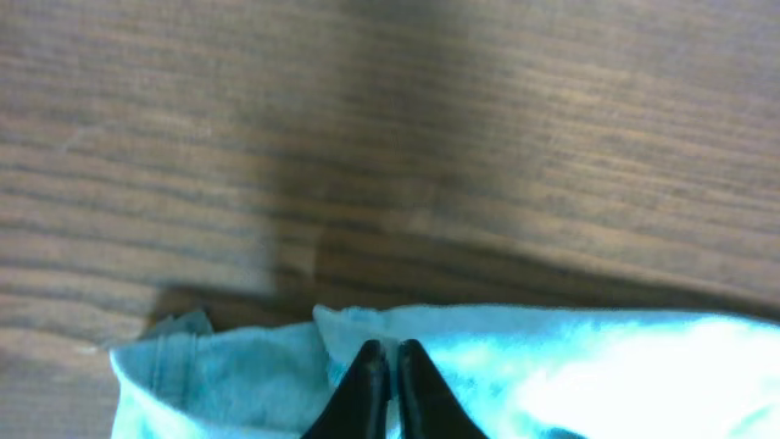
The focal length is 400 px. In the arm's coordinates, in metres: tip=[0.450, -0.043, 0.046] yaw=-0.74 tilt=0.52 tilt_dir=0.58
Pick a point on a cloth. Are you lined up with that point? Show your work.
Cloth: pixel (600, 373)
Spot straight below the gripper: (370, 319)
Error right in the image ≈ 0.087 m
Error up in the image ≈ -0.021 m
Image right, in the arm's axes = (cos(yaw), sin(yaw)) = (cos(-0.74), sin(-0.74)) = (0.738, -0.674)
Image up, in the arm's axes = (-sin(yaw), cos(yaw)) = (0.674, 0.738)
Move = error right · image right + error up · image up = 0.087 · (0.738, -0.674) + (-0.021) · (0.674, 0.738) = (0.050, -0.074) m
New position = tip + move = (0.450, -0.043) + (0.050, -0.074) = (0.500, -0.117) m
Distance to move = √(0.050² + (-0.074)²) = 0.089 m
Lined up (within 0.02 m)? 0.089 ≥ 0.02, so no
